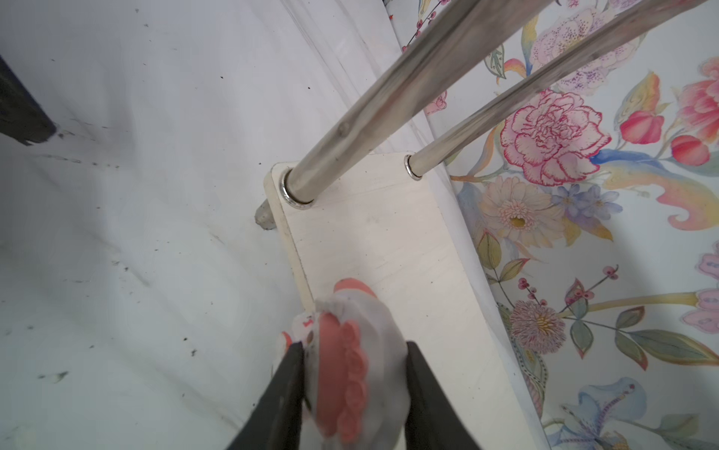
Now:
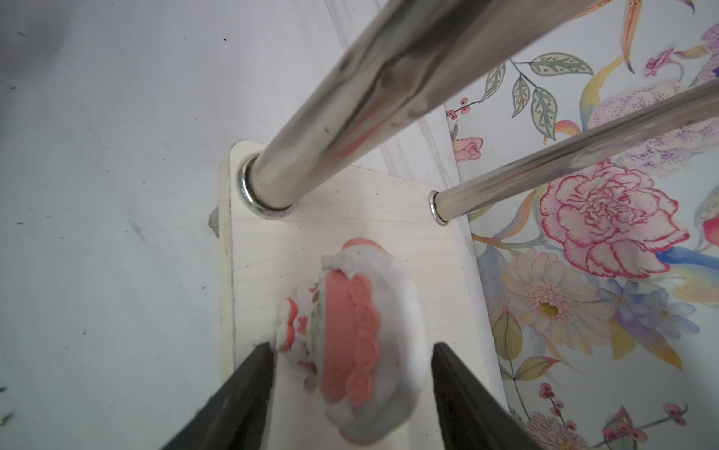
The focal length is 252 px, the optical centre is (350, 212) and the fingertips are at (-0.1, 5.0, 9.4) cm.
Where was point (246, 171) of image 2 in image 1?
[284, 182]
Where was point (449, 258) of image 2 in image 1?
[426, 202]
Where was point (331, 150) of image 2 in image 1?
[337, 165]
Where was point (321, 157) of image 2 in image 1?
[332, 170]
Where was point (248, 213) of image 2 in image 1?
[292, 209]
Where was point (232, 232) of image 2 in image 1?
[288, 222]
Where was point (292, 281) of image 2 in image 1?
[327, 243]
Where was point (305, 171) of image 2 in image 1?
[323, 179]
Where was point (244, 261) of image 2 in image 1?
[298, 237]
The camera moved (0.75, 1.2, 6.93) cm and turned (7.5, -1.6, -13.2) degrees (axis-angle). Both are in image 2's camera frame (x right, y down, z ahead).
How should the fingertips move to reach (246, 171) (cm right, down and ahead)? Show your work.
Same point in image 1: (284, 182)
Lens distortion: small
Corrected for the turn = (284, 182) rotated by (-7.5, 1.6, 13.2) degrees = (297, 202)
Shift in x = 297 - 246 = 51 px
Pixels from centre = 297 - 350 = -53 px
Depth = (focal length * move right - pixels from centre * move ahead) / shift = (252 * 0.75 - (-53) * 6.93) / 51 = (189 - (-367.29)) / 51 = 556.29 / 51 = 10.9 cm
Right of the camera = (x - centre x) * depth / focal length = (246 - 350) * 10.9 / 252 = -4.5 cm
Down from the camera = (y - centre y) * depth / focal length = (171 - 212) * 10.9 / 252 = -1.8 cm
From the fingertips = (right, down, depth) - fingertips = (-4.5, -1.8, 10.9) - (-0.1, 5.0, 9.4) = (-4.4, -6.8, 1.5) cm
Between the fingers? no
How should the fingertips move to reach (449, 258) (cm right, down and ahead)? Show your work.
Same point in image 1: (426, 202)
Lens distortion: small
Corrected for the turn = (426, 202) rotated by (-7.5, 1.6, 13.2) degrees = (431, 254)
Shift in x = 431 - 449 = -18 px
Pixels from centre = 431 - 350 = 81 px
Depth = (focal length * move right - pixels from centre * move ahead) / shift = (252 * 0.75 - 81 * 6.93) / (-18) = (189 - 561.33) / (-18) = -372.33 / (-18) = 20.7 cm
Right of the camera ~ 8.2 cm
Down from the camera ~ 3.5 cm
From the fingertips = (right, down, depth) - fingertips = (8.2, 3.5, 20.7) - (-0.1, 5.0, 9.4) = (8.3, -1.5, 11.3) cm
Between the fingers? no
